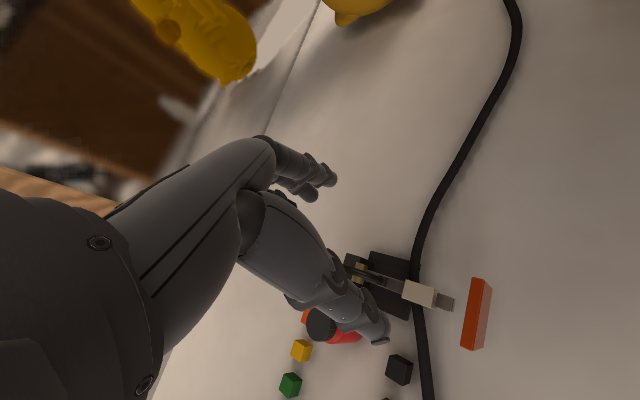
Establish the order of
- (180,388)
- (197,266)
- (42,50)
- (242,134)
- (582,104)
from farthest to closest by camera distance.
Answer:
(242,134) → (180,388) → (42,50) → (582,104) → (197,266)

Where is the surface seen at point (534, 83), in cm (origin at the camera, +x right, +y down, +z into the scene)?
(35.2, -19.1, 40.0)

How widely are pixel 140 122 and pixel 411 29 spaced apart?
76.4 cm

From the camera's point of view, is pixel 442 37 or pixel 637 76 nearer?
pixel 637 76

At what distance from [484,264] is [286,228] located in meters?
0.368

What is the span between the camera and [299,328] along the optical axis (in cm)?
50.0

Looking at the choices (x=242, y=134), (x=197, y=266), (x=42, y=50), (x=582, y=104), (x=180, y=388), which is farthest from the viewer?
(x=242, y=134)

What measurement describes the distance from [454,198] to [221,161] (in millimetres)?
412

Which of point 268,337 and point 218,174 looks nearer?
point 218,174

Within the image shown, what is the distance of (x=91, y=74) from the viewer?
58.6cm

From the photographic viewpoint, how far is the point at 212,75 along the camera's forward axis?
78.8cm

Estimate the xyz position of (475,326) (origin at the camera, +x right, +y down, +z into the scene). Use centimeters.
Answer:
(15.3, 12.4, 24.0)

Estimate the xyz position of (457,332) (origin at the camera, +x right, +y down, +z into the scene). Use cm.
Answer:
(19.1, 18.4, 33.9)

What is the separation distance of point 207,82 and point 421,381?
0.911 m

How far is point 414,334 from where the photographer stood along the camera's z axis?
1.213ft

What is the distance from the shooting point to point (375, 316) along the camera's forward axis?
12.6cm

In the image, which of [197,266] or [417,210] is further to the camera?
[417,210]

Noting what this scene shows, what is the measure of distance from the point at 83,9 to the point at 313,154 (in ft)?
2.066

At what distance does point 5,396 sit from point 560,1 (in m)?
0.702

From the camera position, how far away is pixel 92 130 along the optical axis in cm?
59.6

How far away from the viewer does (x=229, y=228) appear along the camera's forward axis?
2.90 inches

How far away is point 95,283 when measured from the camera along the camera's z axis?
44mm

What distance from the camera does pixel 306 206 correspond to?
0.627m
